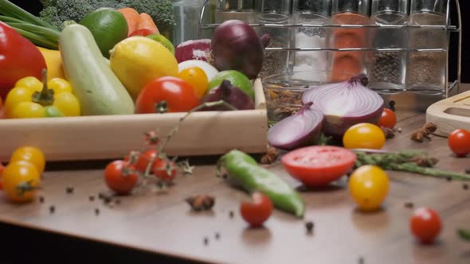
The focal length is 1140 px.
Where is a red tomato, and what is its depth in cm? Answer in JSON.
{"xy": [319, 164], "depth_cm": 107.9}
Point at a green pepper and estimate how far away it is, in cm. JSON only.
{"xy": [260, 181], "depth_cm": 105.9}
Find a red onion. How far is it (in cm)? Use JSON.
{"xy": [346, 104], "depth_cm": 126.0}
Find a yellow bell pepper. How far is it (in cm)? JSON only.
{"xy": [41, 99], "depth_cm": 119.3}
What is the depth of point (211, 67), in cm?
134.9
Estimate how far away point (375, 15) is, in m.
1.418
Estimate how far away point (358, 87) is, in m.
1.283
